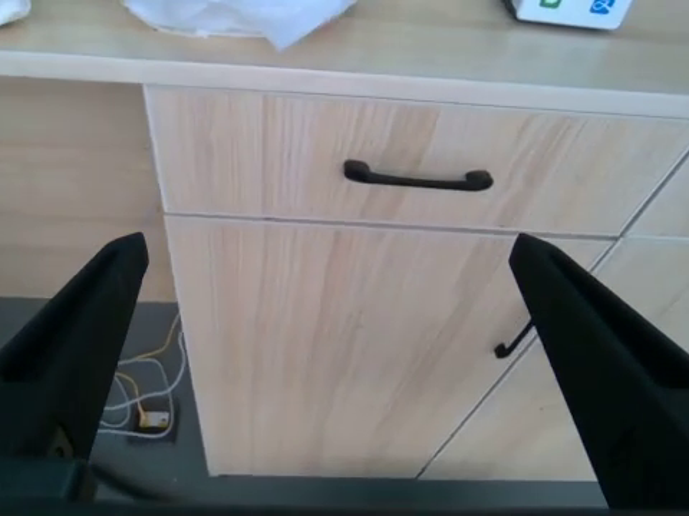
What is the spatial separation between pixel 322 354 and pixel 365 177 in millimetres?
309

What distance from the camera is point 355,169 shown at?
0.381 metres

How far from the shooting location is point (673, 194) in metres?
0.438

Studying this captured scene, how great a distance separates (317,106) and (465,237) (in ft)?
0.647

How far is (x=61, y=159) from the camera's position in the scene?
3.090 ft

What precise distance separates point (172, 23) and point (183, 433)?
99.9cm

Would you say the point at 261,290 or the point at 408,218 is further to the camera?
the point at 261,290

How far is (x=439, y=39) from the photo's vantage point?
38.5cm

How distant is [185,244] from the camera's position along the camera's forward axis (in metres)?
0.449

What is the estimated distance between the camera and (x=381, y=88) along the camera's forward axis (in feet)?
1.109

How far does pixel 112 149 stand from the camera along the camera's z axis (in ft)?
3.057

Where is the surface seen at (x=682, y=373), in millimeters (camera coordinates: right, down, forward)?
(60, 21, 89)

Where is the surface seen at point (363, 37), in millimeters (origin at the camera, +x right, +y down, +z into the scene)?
(15, -170, 371)

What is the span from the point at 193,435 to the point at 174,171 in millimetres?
901

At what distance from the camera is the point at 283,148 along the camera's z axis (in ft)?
1.215

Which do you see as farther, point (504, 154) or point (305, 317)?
point (305, 317)

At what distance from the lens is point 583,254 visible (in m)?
0.494

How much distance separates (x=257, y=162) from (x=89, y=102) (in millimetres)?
652

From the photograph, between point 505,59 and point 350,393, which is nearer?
point 505,59

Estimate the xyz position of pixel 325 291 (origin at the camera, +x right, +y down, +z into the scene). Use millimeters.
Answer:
(-21, 37, 516)

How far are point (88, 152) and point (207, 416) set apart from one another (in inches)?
23.20

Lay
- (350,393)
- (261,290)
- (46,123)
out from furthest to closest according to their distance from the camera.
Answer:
(46,123)
(350,393)
(261,290)

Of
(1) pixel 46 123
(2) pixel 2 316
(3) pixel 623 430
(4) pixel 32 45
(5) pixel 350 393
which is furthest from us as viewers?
(2) pixel 2 316
